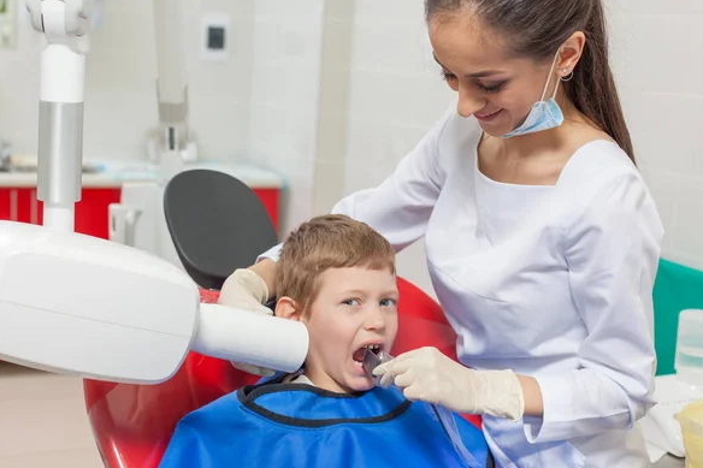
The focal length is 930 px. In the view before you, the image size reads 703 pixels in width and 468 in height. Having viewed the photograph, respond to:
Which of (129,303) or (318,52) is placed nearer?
(129,303)

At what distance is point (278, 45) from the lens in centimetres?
406

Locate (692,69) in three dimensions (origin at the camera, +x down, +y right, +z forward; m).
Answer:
(-0.37, 0.77, 2.10)

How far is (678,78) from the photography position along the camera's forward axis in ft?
7.03

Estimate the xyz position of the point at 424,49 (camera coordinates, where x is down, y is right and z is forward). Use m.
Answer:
(-0.63, 0.25, 3.19)

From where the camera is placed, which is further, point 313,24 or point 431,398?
point 313,24

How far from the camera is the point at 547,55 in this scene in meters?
1.42

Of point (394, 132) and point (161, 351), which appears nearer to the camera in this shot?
point (161, 351)

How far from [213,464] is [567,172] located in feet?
2.31

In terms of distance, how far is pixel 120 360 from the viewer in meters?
1.21

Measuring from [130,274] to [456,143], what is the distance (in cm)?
77

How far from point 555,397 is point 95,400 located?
714 millimetres

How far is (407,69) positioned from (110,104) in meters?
1.44

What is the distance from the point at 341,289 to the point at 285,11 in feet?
8.64

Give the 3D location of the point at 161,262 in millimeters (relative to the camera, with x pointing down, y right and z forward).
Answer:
(39, -255, 1253)

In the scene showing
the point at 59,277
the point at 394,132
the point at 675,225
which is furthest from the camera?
the point at 394,132

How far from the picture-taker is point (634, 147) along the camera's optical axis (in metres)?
2.30

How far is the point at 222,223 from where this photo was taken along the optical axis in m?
2.07

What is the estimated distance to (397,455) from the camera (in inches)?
56.7

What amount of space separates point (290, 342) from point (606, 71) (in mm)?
685

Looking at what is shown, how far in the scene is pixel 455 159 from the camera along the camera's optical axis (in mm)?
1738

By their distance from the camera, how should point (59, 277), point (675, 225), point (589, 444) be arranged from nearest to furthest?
1. point (59, 277)
2. point (589, 444)
3. point (675, 225)

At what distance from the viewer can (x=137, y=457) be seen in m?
1.40
